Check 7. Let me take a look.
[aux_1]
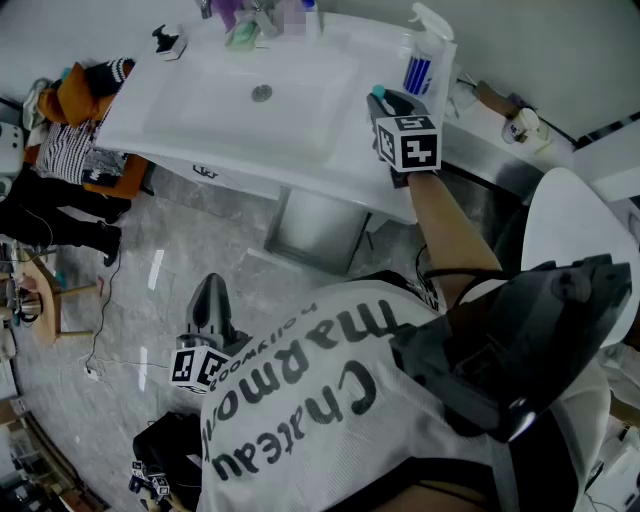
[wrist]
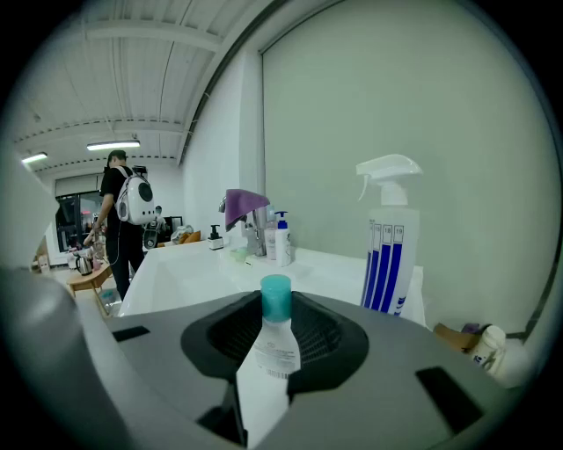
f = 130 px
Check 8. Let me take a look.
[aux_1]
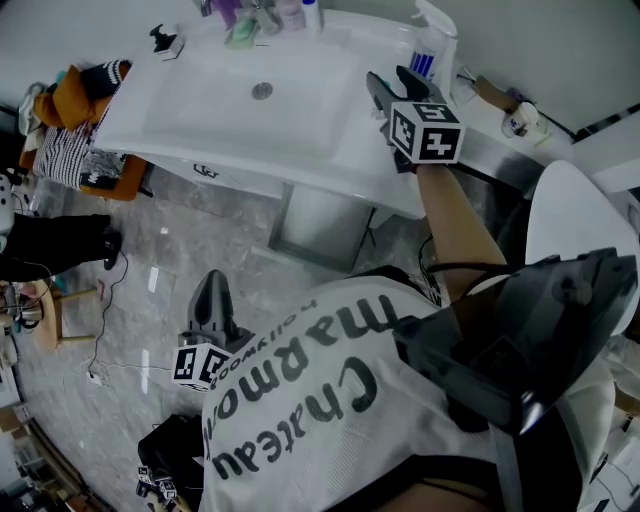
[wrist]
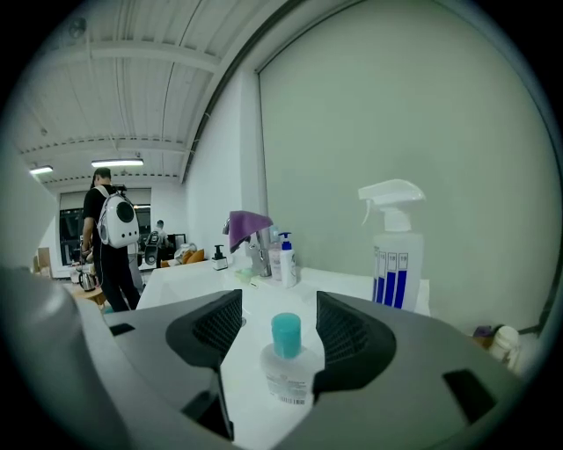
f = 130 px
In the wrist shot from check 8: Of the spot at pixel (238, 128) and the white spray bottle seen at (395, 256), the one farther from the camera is the spot at pixel (238, 128).
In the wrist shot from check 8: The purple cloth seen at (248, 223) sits 47.3 cm from the camera.
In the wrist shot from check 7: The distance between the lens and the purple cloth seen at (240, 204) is 45.8 cm.
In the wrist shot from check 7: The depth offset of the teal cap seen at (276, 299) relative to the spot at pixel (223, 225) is -85.3 cm.
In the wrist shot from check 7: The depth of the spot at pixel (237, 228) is 79.6 cm.
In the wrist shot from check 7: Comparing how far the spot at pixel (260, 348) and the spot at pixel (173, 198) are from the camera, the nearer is the spot at pixel (260, 348).
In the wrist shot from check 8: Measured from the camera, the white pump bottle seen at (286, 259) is 39.2 cm away.
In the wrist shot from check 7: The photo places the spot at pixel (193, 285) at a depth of 47.8 cm.
